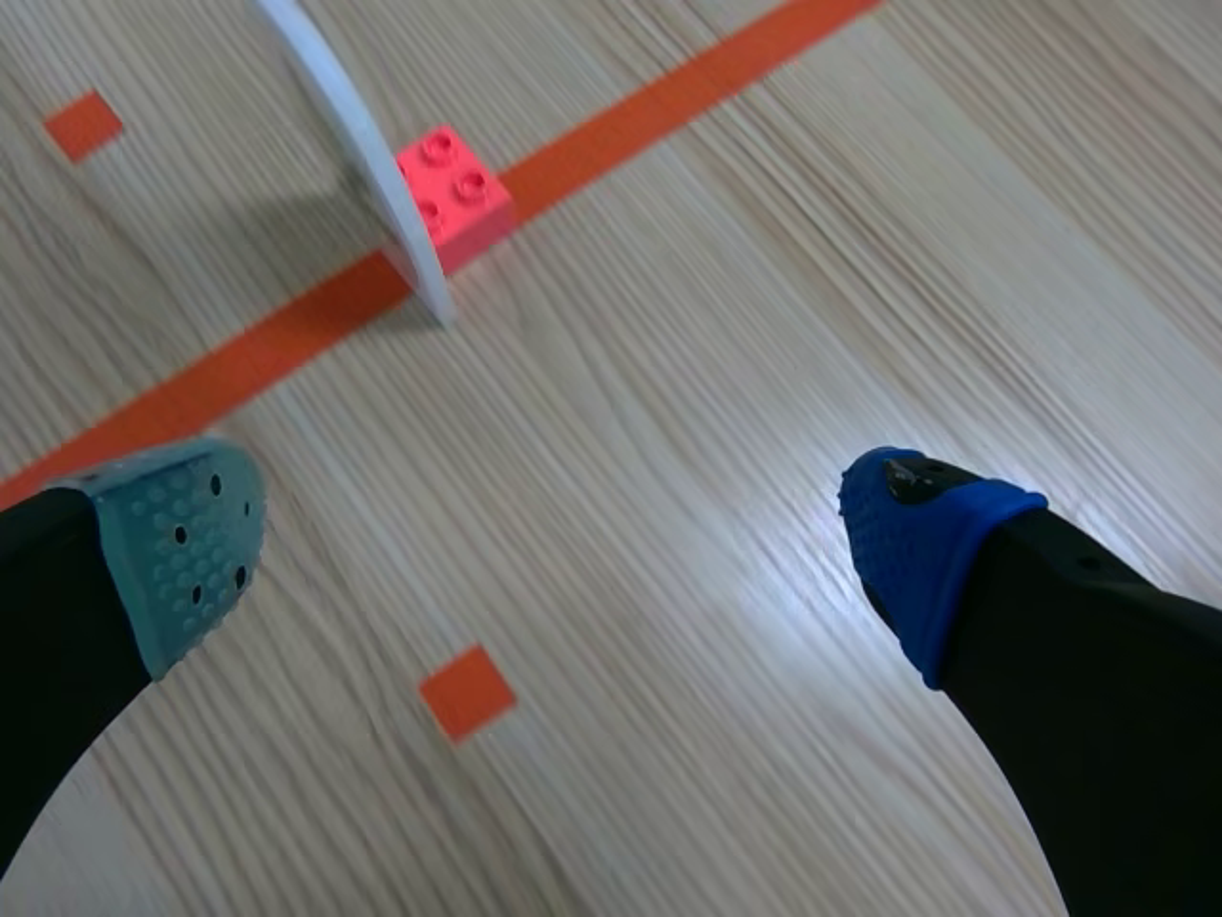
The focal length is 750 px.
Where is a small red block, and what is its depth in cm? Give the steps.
Pixel: (464, 201)
Edges: (433, 132), (484, 252)
Apparent span = √((484 − 433)² + (252 − 132)²) = 130 px
Physical span ≈ 3.7 cm
Distance = focal length × physical span / apparent span = 750 × 3.7 / 130 = 21.3 cm
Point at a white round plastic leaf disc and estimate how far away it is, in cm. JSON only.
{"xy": [337, 100], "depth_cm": 14.9}
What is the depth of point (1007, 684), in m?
0.083
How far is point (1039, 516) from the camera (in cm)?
8.4
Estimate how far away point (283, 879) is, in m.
0.187
